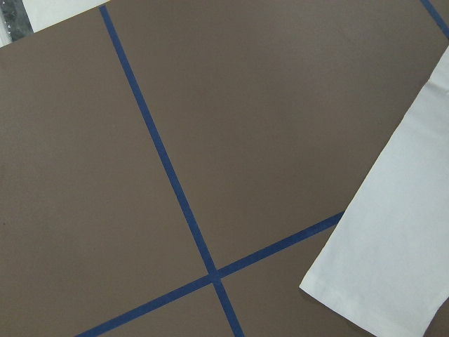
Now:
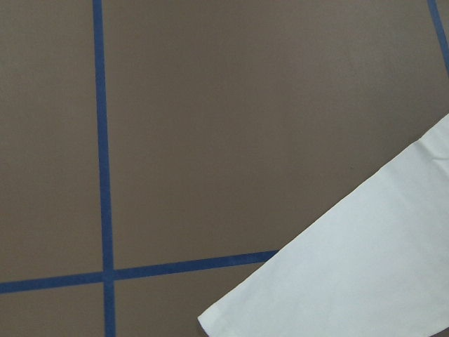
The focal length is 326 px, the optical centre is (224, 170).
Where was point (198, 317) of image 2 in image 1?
[300, 286]
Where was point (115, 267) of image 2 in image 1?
[217, 268]
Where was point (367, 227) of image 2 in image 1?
[412, 167]
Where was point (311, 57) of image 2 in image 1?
[313, 45]
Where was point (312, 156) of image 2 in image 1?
[343, 124]
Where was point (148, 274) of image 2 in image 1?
[245, 264]
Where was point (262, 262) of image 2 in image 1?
[334, 225]
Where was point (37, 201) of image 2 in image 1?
[136, 235]
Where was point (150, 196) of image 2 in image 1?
[224, 202]
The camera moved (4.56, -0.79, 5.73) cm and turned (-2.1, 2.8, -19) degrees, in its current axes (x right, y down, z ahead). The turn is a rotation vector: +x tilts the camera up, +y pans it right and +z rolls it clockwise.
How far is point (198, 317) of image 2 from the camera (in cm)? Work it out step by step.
Same point in image 1: (300, 286)
Lens distortion: small
With the camera's turn undone = (300, 286) rotated by (2.1, -2.8, 19) degrees = (244, 287)
Disparity in x = 244 - 198 = 46 px
Pixels from centre = 244 - 224 = 20 px
Depth = (focal length * move right - pixels from centre * move ahead) / disparity = (326 * 4.56 - 20 * 5.73) / 46 = (1486.56 - 114.6) / 46 = 1371.96 / 46 = 29.8 cm
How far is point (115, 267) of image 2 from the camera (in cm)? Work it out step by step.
Same point in image 1: (217, 268)
Lens distortion: small
With the camera's turn undone = (217, 268) rotated by (2.1, -2.8, 19) degrees = (172, 246)
Disparity in x = 172 - 115 = 57 px
Pixels from centre = 172 - 224 = -52 px
Depth = (focal length * move right - pixels from centre * move ahead) / disparity = (326 * 4.56 - (-52) * 5.73) / 57 = (1486.56 - (-297.96)) / 57 = 1784.52 / 57 = 31.3 cm
